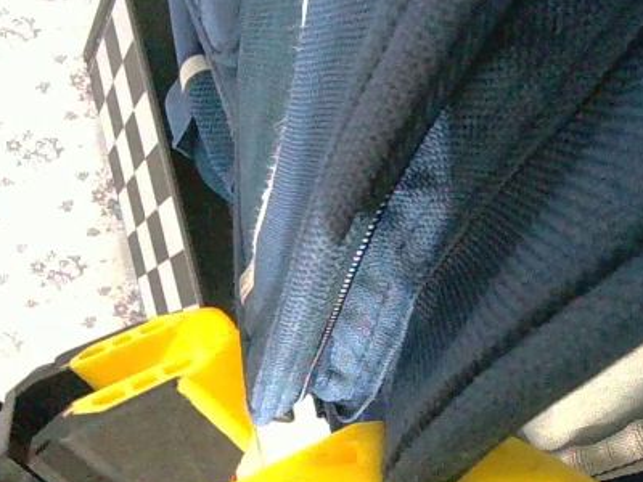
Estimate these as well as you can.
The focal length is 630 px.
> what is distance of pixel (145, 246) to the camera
Approximately 55.4 cm.
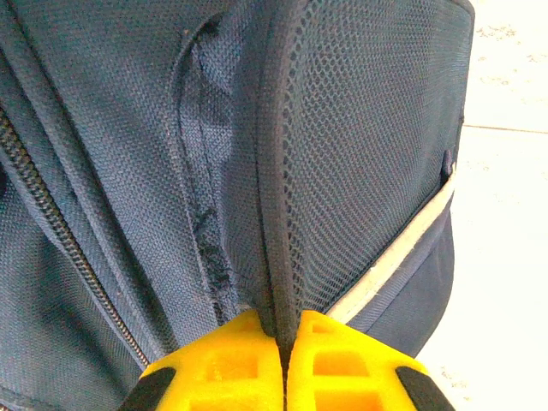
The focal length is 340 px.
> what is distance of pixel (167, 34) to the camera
Approximately 8.0 cm.
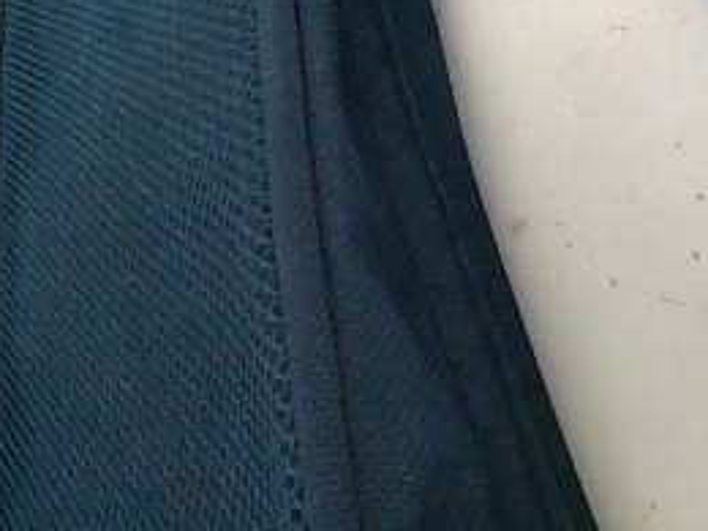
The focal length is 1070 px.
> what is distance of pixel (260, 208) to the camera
Approximately 11.2 cm.
